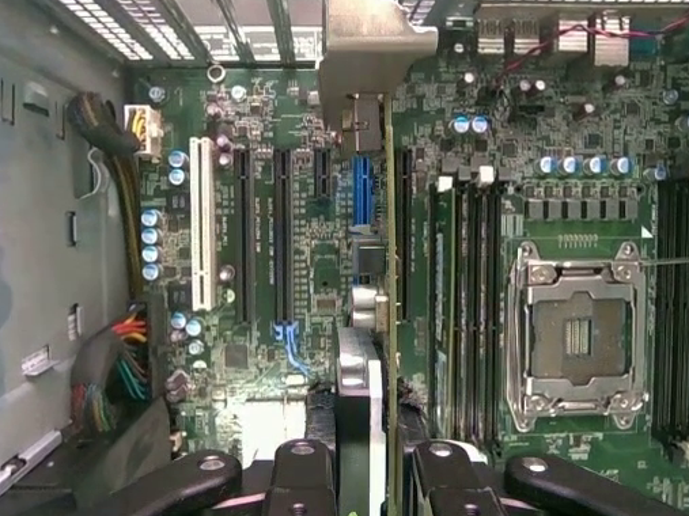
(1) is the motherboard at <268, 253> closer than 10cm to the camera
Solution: No
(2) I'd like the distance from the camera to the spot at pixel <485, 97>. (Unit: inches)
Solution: 10.8
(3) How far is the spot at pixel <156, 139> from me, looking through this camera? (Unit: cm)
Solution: 26.4
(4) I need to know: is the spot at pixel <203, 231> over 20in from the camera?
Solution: No
